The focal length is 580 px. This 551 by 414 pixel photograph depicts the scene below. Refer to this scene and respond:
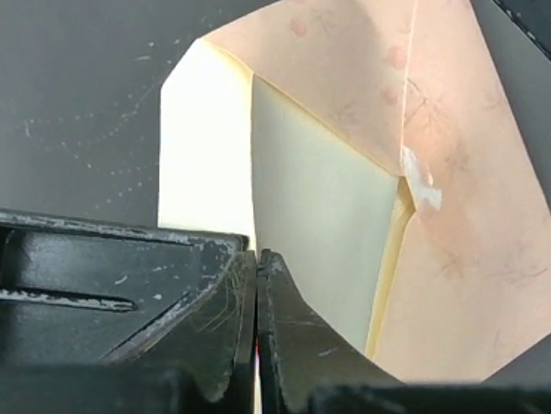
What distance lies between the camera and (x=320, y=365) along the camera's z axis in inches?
2.84

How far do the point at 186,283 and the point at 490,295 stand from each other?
0.130 meters

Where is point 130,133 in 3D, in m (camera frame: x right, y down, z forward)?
(-0.099, -0.050, 0.391)

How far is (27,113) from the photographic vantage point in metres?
0.459

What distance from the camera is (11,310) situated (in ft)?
0.563

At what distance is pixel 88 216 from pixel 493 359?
307mm

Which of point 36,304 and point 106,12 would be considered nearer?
point 36,304

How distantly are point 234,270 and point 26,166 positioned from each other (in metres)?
0.409

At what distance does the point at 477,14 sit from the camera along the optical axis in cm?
24.7

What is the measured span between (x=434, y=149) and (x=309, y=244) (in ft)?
0.271

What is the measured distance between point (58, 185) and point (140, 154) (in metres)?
0.104

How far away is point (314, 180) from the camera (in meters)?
0.172

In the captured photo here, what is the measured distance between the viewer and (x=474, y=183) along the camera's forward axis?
0.231 meters

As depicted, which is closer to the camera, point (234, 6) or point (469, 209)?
point (469, 209)

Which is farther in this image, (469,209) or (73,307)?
(469,209)

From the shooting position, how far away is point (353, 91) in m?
0.202

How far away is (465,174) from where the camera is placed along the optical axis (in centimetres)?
23.0

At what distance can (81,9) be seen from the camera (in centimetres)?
39.5

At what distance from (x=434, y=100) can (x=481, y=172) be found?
0.035 metres

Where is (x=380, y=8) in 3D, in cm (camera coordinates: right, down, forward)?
(4.0, -7.6, 22.3)

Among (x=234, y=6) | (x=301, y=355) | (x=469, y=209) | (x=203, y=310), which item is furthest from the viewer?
(x=234, y=6)

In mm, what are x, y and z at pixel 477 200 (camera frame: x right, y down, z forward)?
(79, -3, 231)

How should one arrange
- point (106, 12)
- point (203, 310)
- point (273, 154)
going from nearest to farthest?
point (203, 310) < point (273, 154) < point (106, 12)
